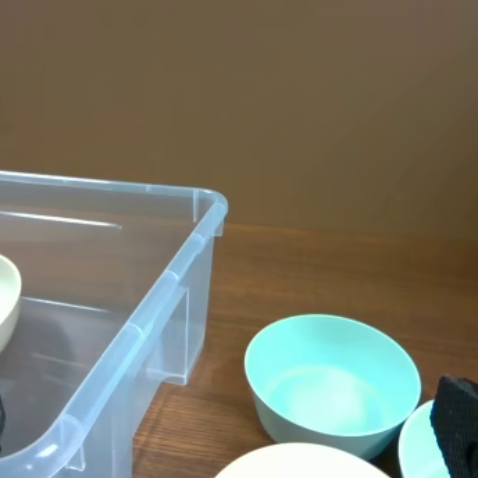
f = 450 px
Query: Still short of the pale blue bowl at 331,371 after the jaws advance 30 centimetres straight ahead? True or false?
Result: False
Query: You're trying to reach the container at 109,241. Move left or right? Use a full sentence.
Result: In this image, the container at 109,241 sits on the gripper's left.
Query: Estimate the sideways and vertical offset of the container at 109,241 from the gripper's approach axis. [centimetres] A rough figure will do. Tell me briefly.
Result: It's 11 centimetres left and 11 centimetres down.
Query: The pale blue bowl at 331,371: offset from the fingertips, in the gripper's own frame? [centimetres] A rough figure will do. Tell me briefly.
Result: Move 8 centimetres right, 18 centimetres down and 21 centimetres forward.
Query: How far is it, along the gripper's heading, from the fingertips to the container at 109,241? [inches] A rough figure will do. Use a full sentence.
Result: In the pointing direction, the distance still to close between the jaws and the container at 109,241 is 12 inches.
